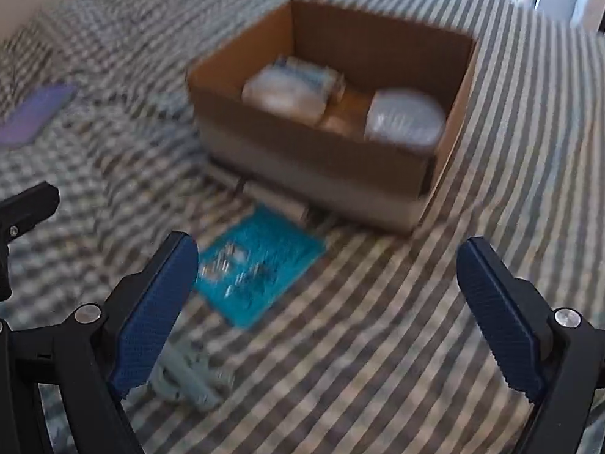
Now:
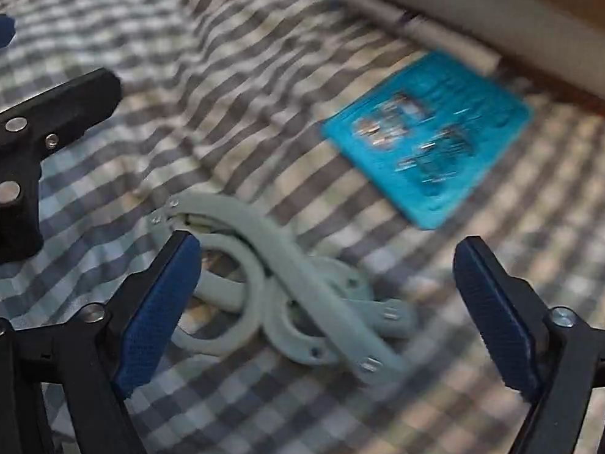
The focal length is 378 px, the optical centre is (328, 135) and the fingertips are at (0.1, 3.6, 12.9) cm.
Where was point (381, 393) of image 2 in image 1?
[216, 420]
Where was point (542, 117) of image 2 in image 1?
[338, 246]
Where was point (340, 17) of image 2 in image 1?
[200, 181]
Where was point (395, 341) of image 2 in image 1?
[222, 391]
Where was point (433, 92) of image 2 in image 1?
[252, 240]
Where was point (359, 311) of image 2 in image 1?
[200, 374]
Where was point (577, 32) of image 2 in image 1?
[359, 191]
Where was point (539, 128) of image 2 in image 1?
[334, 256]
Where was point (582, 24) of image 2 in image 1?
[356, 184]
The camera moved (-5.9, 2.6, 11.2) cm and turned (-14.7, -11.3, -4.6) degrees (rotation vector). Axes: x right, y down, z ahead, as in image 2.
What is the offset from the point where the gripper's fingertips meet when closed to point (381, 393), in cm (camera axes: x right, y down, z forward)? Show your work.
Same point in image 1: (216, 420)
Lens distortion: too large to triangulate
Estimated depth ≈ 11.0 cm
Right of the camera ≈ 1.9 cm
Down from the camera ≈ 9.1 cm
Offset = (right, down, depth) - fingertips = (1.9, 9.1, 11.0) - (0.1, 3.6, 12.9) = (1.8, 5.5, -1.9) cm
Between the fingers? no
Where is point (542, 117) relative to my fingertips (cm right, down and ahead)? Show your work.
Same point in image 1: (338, 246)
Lens distortion: too large to triangulate
Estimated depth ≈ 18.6 cm
Right of the camera ≈ 11.9 cm
Down from the camera ≈ -1.0 cm
Offset = (right, down, depth) - fingertips = (11.9, -1.0, 18.6) - (0.1, 3.6, 12.9) = (11.8, -4.6, 5.7) cm
Between the fingers? no
